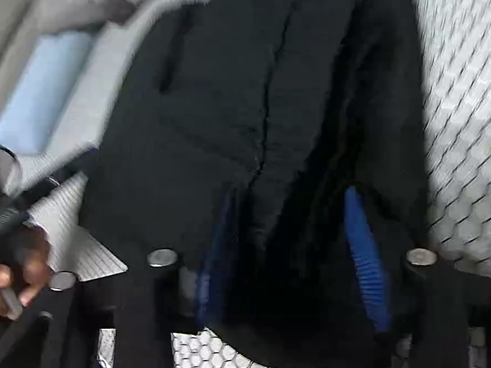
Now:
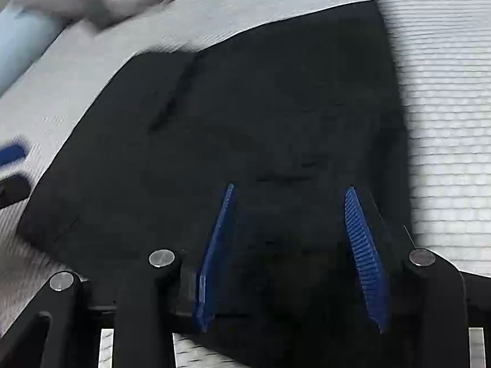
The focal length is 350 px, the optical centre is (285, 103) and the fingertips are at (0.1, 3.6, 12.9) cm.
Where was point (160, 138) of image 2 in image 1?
[173, 97]
